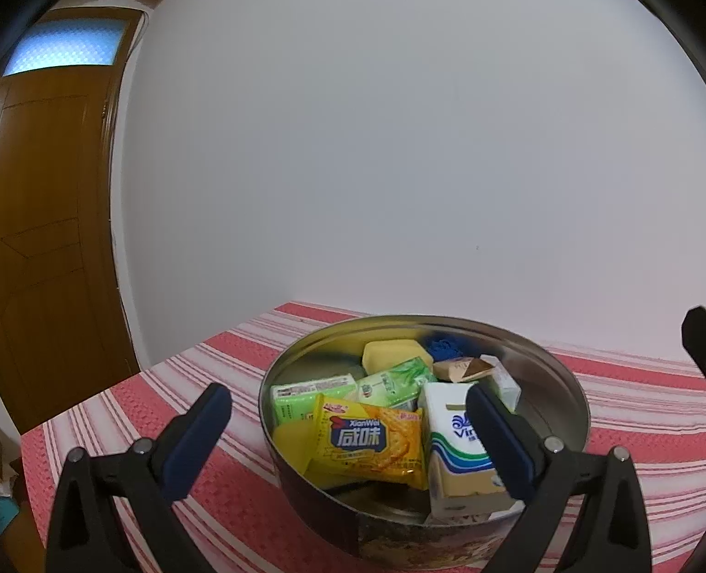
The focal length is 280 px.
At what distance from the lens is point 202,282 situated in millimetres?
822

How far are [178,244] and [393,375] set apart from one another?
0.92 meters

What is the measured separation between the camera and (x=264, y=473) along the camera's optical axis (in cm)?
19.4

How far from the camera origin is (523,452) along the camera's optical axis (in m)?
0.06

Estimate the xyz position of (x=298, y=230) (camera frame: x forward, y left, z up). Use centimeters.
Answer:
(58.8, 11.5, 12.0)

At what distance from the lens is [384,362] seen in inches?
12.85

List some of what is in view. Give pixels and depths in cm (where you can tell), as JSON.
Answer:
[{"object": "yellow cracker packet", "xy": [372, 439], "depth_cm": 17.3}, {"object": "white Vinda tissue pack", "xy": [452, 446], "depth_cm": 15.3}, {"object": "round metal biscuit tin", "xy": [565, 372], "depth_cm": 21.0}, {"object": "small brown sachet", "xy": [464, 368], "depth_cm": 25.7}, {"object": "yellow sponge", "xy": [393, 351], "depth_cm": 33.5}, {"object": "wooden door", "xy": [39, 248]}]

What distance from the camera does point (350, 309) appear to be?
579mm

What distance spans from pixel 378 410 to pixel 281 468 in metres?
0.08

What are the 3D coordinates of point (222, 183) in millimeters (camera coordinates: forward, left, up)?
(669, 352, 286)

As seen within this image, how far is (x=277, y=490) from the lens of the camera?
0.18 m

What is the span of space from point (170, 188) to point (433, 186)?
901 millimetres

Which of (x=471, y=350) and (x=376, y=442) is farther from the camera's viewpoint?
(x=471, y=350)

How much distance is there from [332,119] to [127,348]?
70.01 inches

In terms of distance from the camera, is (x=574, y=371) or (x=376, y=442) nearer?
(x=376, y=442)

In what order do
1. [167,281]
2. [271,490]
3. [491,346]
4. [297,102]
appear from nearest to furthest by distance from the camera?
[271,490] < [491,346] < [297,102] < [167,281]

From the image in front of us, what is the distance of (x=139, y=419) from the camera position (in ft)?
0.75

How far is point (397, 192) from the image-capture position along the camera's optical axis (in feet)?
1.54
